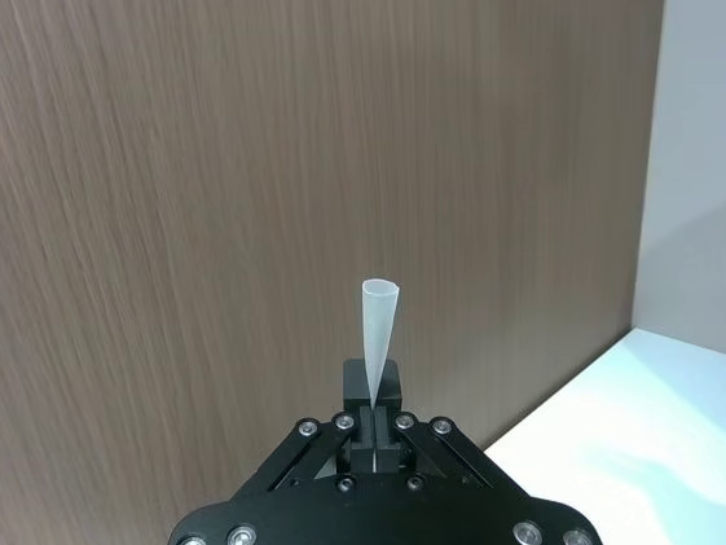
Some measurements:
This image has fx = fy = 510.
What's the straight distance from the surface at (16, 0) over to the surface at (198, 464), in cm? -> 23.9 cm.
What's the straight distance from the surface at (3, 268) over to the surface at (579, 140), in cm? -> 46.5 cm.
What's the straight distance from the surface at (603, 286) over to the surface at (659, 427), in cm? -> 16.3 cm.
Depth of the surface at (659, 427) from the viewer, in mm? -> 518 mm.
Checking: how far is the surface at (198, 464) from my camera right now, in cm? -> 28.9 cm.
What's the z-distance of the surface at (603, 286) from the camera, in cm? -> 60.0 cm.
